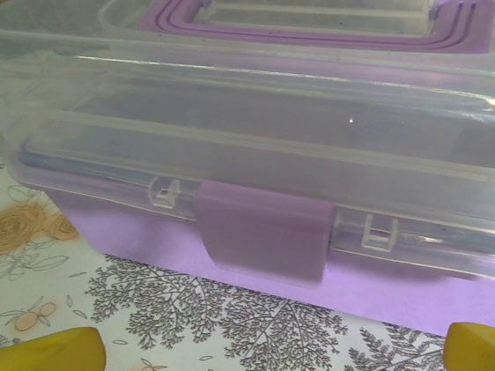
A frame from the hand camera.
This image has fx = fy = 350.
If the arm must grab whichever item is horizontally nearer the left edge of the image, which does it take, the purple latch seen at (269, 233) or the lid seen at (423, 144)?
the purple latch

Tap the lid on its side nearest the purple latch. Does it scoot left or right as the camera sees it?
right

